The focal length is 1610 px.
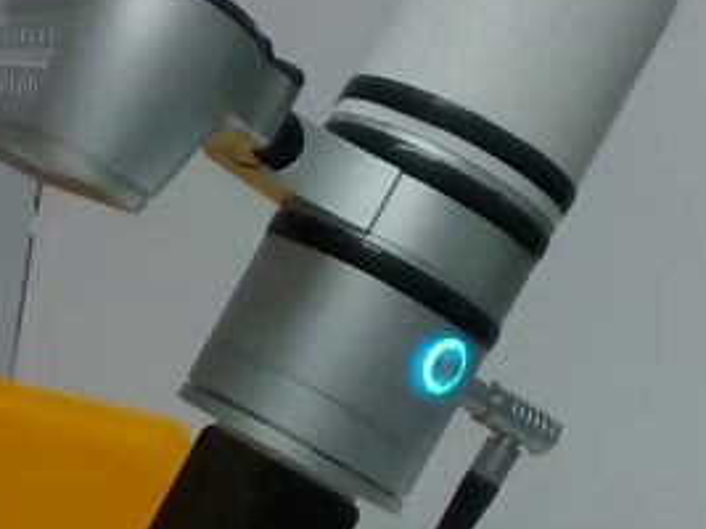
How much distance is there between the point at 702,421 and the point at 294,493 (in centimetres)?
52.4

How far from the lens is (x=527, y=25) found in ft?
1.116

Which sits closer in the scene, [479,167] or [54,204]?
[479,167]

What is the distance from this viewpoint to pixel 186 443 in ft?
1.793

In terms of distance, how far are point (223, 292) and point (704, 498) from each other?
267 millimetres

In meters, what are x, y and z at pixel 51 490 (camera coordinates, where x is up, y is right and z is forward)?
(-0.080, -0.106, 0.559)

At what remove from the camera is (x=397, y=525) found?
85.3cm

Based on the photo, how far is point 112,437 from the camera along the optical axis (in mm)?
550

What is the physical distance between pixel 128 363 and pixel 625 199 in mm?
278

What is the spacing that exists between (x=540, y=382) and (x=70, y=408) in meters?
0.337

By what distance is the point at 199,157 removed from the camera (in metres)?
0.866

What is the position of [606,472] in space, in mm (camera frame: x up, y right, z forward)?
(-105, 127, 830)

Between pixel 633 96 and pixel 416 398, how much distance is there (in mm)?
512

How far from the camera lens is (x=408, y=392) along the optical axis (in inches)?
13.07

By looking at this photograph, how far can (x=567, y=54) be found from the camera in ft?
1.121

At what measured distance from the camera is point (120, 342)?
88.3 centimetres

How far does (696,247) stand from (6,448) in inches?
15.42

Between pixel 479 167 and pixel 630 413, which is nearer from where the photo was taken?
pixel 479 167

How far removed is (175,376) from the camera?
878 millimetres

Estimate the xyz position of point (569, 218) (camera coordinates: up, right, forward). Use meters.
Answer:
(0.023, 0.107, 0.827)
